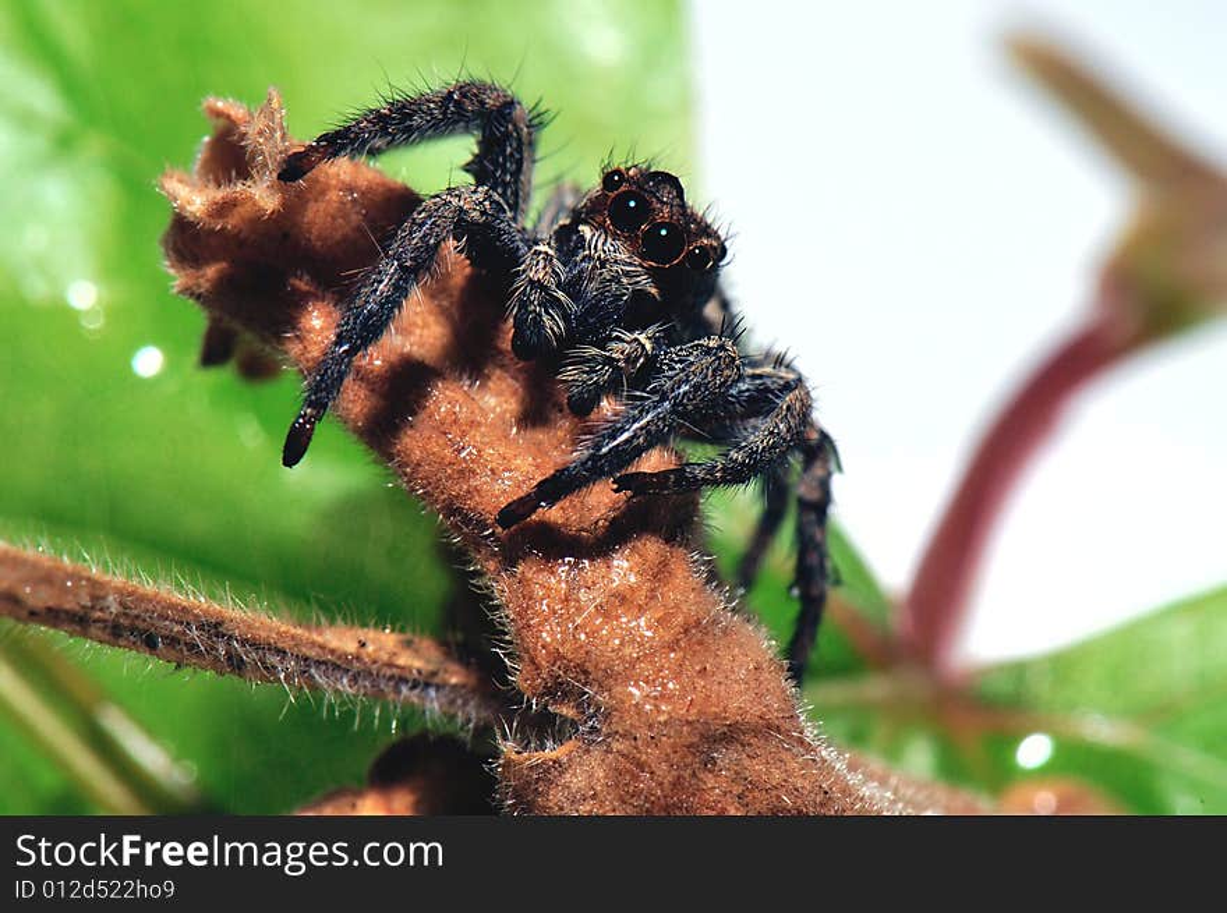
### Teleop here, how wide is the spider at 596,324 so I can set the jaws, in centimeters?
about 1.0 centimeters

